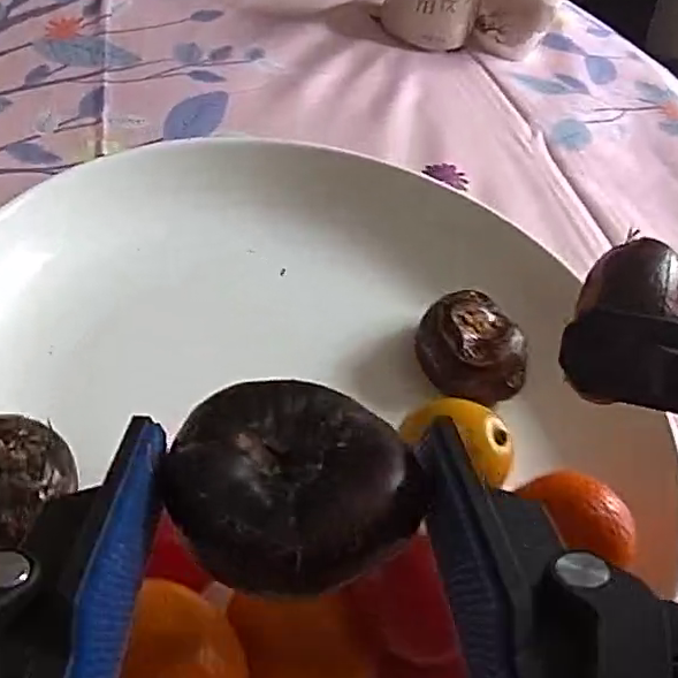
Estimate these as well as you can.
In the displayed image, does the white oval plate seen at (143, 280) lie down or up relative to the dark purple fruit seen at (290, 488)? up
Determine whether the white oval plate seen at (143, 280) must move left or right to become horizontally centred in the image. right
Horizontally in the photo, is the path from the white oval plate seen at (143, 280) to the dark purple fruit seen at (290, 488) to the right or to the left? right
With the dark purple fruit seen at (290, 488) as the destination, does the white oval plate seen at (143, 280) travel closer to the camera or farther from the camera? closer
